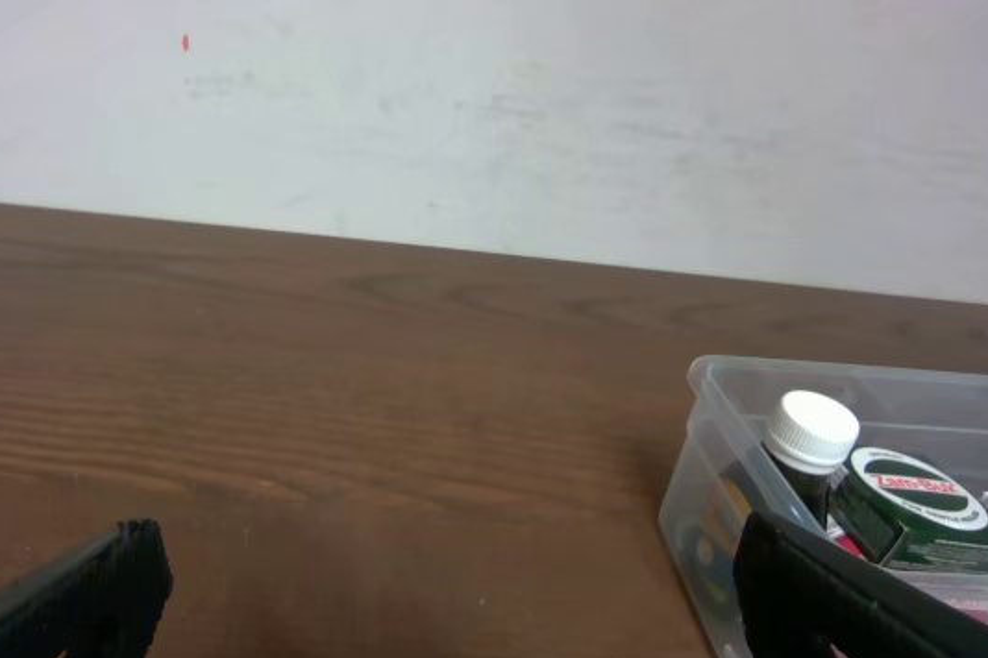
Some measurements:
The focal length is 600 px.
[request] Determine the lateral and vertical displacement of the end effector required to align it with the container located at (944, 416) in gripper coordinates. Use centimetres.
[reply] right 27.3 and down 10.8
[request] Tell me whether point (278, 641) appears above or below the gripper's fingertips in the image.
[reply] below
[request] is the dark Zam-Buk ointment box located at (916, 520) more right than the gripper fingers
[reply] yes
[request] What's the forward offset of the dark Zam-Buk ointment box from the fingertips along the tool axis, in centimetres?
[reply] 12.6
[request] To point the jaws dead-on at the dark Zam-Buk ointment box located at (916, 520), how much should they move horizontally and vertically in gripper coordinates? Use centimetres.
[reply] right 20.8 and down 11.3
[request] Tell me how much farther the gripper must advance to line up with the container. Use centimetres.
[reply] 19.7
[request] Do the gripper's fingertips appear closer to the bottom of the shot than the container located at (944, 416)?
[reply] yes
